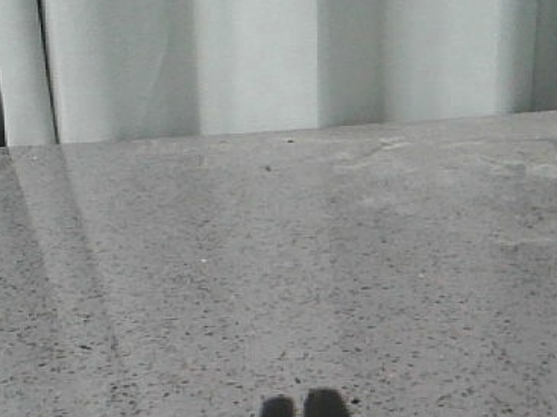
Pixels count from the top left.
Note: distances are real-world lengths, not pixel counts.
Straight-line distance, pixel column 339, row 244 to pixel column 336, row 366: 12.5 centimetres.
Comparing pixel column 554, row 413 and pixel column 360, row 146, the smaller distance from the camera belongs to pixel column 554, row 413.
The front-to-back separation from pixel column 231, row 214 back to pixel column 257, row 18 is 17.0 centimetres.
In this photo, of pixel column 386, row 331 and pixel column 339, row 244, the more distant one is pixel column 339, row 244.
